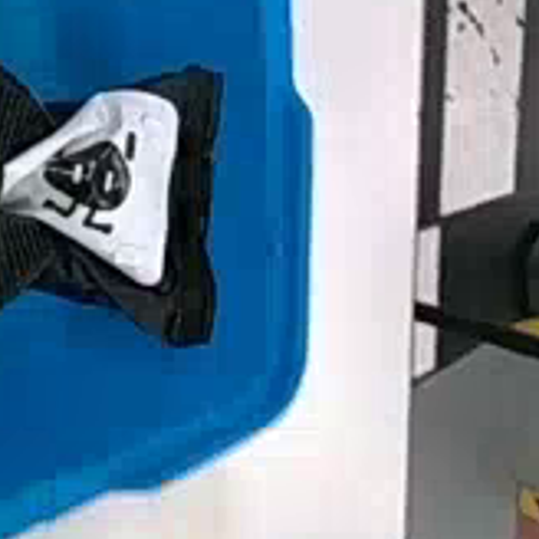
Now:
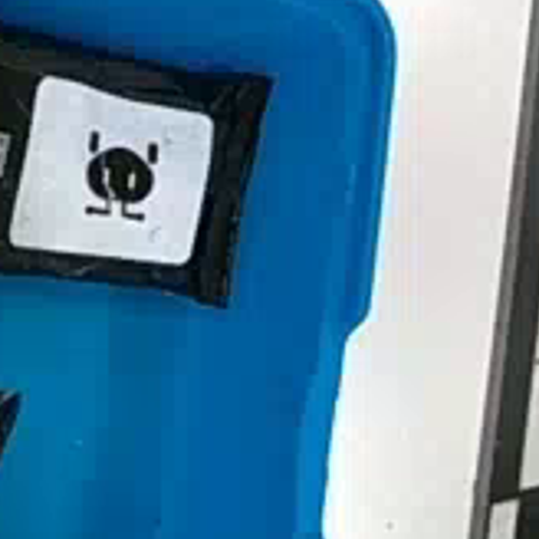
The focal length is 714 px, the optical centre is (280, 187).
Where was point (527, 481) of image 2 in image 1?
[447, 207]
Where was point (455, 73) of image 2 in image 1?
out of view
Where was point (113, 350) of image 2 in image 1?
out of view
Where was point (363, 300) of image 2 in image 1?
out of view
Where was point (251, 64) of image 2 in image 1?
out of view
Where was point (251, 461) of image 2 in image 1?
[214, 30]
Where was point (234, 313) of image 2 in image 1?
out of view
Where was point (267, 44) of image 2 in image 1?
out of view
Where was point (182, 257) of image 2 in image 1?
out of view
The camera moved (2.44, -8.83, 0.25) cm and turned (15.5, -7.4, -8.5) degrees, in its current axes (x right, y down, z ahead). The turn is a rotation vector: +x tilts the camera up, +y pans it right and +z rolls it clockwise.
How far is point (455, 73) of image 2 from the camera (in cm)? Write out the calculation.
Match in image 1: out of view, so can't triangulate
Depth by eye ≈ 39.2 cm
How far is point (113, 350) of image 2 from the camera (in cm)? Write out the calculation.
Match in image 1: out of view, so can't triangulate
Depth by eye ≈ 28.3 cm
